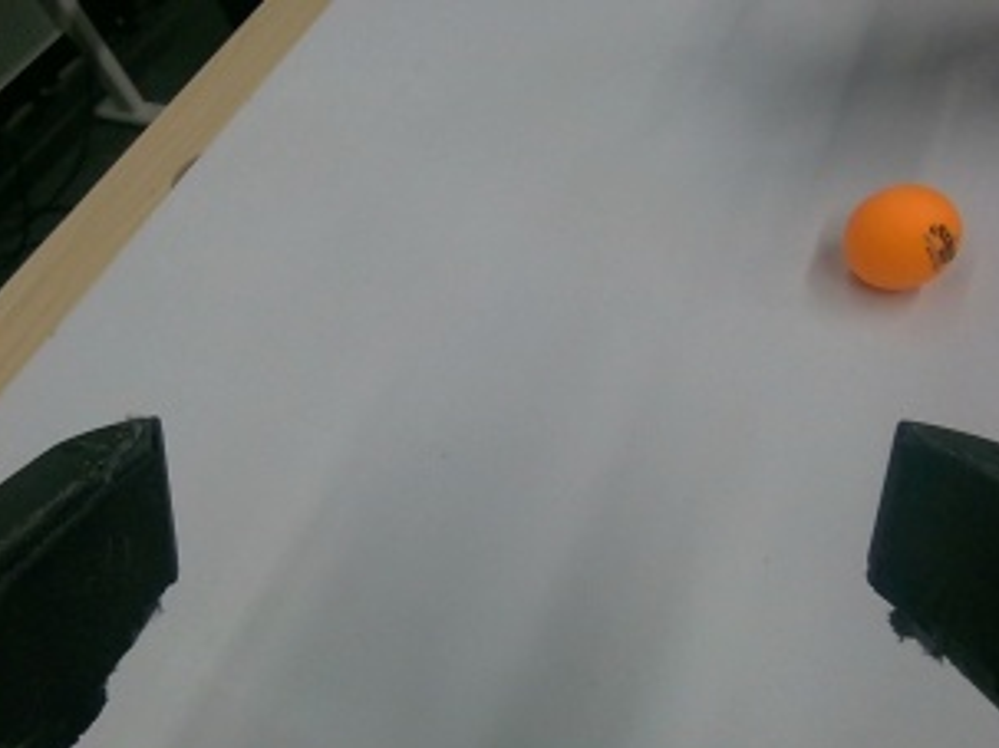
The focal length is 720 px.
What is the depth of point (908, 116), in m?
0.340
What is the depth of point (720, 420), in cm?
28.0
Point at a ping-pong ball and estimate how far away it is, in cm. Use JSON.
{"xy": [901, 238], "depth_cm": 26.7}
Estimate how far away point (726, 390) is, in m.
0.286
